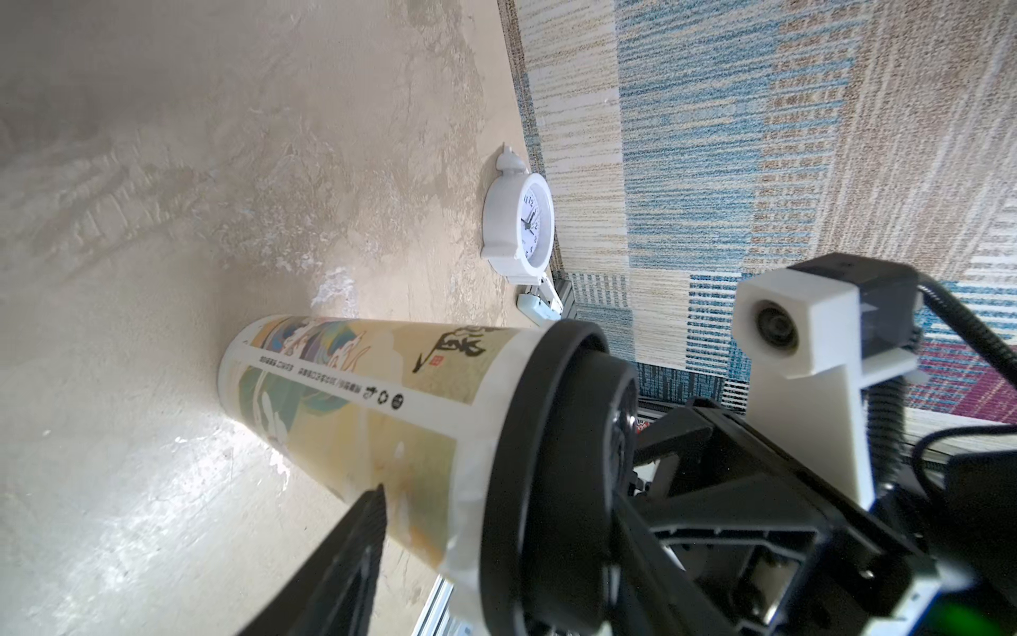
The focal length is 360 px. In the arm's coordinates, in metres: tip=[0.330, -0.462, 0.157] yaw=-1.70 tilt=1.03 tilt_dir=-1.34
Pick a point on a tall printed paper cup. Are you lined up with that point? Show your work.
Tall printed paper cup: pixel (379, 400)
Going straight down, the gripper lands at: (492, 510)
Gap right in the image ≈ -0.006 m
Gap up in the image ≈ 0.023 m
Image right, in the arm's axes = (cos(yaw), sin(yaw)) = (cos(-1.70), sin(-1.70)) = (-0.129, -0.992)
Image up, in the arm's axes = (-sin(yaw), cos(yaw)) = (0.992, -0.129)
Move = gap right × image right + gap up × image up = -0.006 × (-0.129, -0.992) + 0.023 × (0.992, -0.129) = (0.024, 0.003) m
Target = tip + move = (0.330, -0.462) + (0.024, 0.003) = (0.354, -0.459) m
Length of the move = √(0.024² + 0.003²) = 0.024 m
Lined up (within 0.02 m)? 0.024 ≥ 0.02, so no
